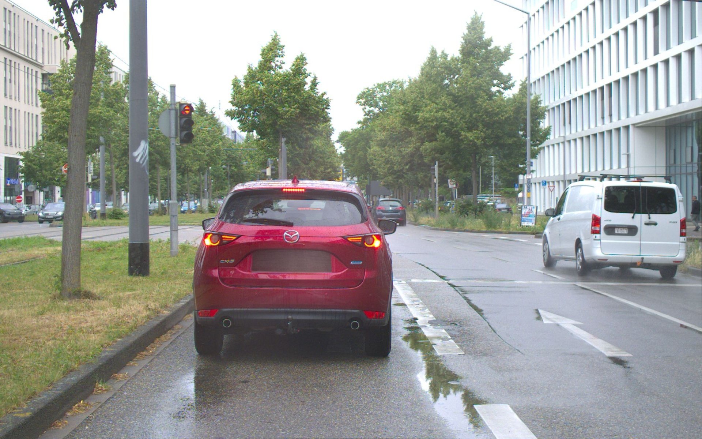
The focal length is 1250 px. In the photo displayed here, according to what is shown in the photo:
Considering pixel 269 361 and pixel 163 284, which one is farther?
pixel 163 284

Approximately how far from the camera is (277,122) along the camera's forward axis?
70638 mm

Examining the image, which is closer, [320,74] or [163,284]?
[163,284]

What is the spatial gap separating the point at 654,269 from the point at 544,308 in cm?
635

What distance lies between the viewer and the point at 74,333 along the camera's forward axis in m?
12.3

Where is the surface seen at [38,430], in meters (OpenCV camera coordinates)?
(-1.88, 1.30, 7.59)

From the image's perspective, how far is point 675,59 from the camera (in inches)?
3041

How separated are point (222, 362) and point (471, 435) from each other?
145 inches

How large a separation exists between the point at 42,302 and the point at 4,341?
4071 mm

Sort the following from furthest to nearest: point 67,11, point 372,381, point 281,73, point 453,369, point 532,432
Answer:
point 281,73 → point 67,11 → point 453,369 → point 372,381 → point 532,432

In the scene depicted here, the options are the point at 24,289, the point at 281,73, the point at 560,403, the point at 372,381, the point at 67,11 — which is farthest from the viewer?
the point at 281,73

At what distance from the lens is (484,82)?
68.5 metres

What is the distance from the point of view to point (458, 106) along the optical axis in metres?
68.4

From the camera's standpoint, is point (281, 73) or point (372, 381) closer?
point (372, 381)

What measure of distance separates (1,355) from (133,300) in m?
5.05

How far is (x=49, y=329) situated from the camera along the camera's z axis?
12.6 meters

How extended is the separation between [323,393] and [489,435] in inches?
79.7

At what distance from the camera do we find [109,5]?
1552cm

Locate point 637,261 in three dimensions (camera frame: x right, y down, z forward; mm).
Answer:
(5195, 825, 22561)

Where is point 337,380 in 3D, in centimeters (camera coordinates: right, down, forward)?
(-9, 137, 1042)

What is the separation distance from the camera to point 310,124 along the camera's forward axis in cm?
7038

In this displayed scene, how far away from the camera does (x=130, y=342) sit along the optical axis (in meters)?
11.5

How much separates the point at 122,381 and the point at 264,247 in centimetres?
174
